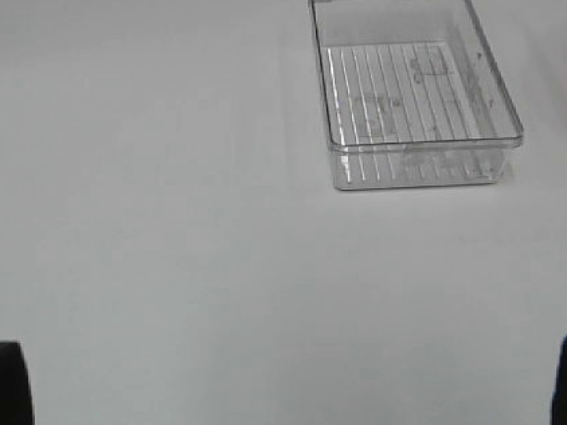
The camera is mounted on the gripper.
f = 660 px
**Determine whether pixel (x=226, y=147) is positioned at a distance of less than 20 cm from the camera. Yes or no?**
no

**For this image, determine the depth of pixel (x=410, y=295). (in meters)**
roughly 0.423 m

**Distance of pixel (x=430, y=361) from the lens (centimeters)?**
roughly 39.2 cm

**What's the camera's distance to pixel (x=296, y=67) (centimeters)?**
roughly 57.3 cm

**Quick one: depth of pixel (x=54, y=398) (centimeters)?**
roughly 37.9 cm

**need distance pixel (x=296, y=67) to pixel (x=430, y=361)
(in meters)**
roughly 0.289 m

